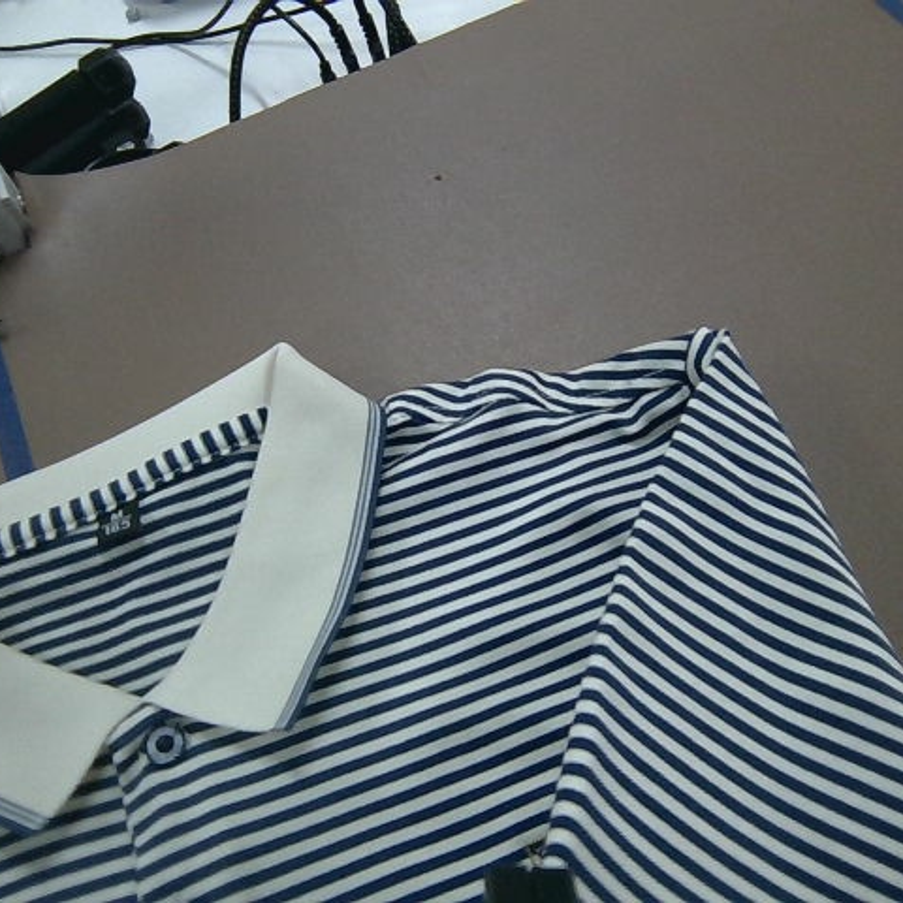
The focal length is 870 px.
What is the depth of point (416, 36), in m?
0.479
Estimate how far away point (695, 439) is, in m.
0.256
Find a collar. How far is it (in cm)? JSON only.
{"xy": [266, 567], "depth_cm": 26.9}
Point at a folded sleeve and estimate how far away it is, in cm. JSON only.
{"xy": [738, 621], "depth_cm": 22.8}
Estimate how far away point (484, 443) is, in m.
0.280
